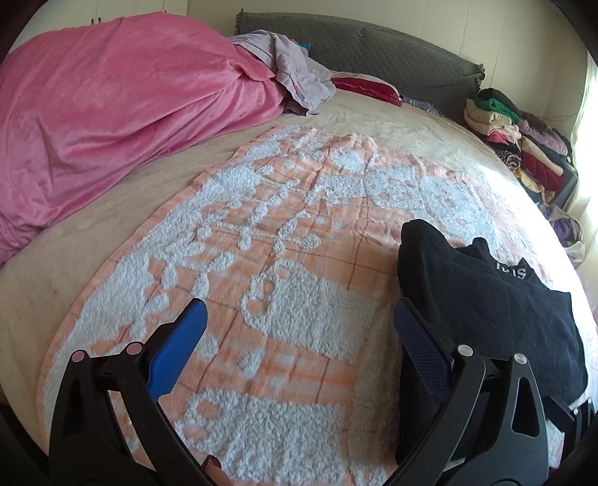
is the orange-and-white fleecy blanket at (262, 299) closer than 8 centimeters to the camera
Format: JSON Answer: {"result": false}
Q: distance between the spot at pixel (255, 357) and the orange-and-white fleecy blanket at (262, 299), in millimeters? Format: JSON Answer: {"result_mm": 50}
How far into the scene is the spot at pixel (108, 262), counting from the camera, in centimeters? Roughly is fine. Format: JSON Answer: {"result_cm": 18}
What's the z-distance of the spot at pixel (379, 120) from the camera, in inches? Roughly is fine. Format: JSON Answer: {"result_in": 28}
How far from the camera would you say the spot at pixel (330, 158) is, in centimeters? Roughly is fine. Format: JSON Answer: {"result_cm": 37}
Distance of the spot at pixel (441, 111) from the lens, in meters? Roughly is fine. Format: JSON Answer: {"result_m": 1.39}
